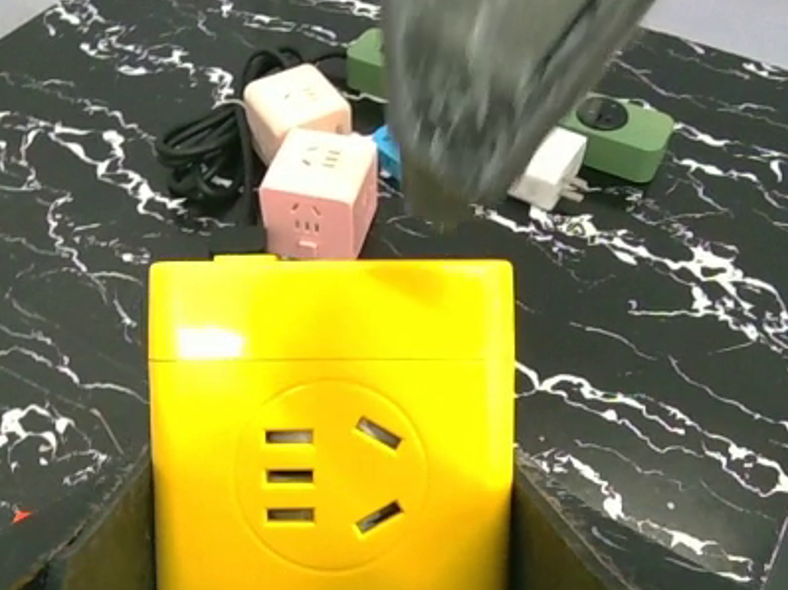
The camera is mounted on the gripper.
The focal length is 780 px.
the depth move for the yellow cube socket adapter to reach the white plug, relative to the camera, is farther
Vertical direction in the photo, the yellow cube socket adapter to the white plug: up.
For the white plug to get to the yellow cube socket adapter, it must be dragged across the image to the left.
